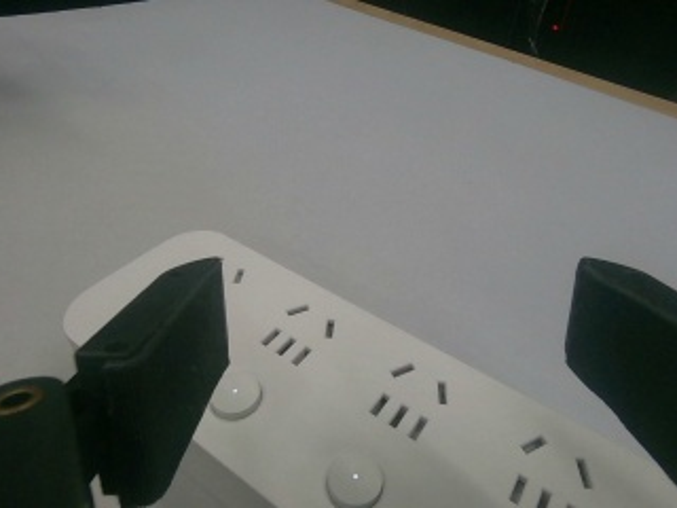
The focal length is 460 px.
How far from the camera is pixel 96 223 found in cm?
24.1

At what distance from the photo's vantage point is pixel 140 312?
7.4 centimetres

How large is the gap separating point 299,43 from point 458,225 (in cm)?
32.3

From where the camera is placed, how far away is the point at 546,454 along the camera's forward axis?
0.125m

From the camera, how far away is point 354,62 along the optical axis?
0.445m

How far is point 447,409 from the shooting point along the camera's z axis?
0.442ft

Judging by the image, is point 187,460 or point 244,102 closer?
point 187,460

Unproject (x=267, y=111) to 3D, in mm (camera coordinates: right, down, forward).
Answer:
(-54, -109, 353)

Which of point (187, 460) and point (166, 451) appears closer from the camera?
point (166, 451)

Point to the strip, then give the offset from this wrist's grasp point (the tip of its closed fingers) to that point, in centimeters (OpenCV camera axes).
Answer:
(343, 390), offset (-0.9, 3.5, 2.6)

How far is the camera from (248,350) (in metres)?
0.148

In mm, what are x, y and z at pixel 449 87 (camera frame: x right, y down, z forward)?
(100, -150, 411)

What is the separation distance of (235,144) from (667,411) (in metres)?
0.286

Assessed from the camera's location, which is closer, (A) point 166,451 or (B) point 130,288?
(A) point 166,451

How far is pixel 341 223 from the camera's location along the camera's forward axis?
0.824 feet

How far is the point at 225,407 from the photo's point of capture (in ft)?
0.432

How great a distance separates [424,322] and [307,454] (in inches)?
3.64

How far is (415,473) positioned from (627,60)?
197.7 centimetres
